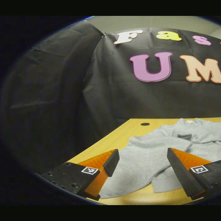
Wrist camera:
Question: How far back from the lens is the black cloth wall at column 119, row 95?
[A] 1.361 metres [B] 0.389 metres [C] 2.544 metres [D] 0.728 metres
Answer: [D]

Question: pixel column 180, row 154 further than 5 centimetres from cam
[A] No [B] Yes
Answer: [B]

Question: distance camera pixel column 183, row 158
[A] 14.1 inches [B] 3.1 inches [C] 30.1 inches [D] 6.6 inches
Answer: [B]

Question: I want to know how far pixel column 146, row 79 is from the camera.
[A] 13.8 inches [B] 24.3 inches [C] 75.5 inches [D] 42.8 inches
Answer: [B]

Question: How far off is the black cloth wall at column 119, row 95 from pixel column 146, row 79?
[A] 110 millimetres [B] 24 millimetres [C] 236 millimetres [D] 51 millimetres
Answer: [C]

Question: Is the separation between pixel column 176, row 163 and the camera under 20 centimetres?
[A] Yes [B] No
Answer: [A]

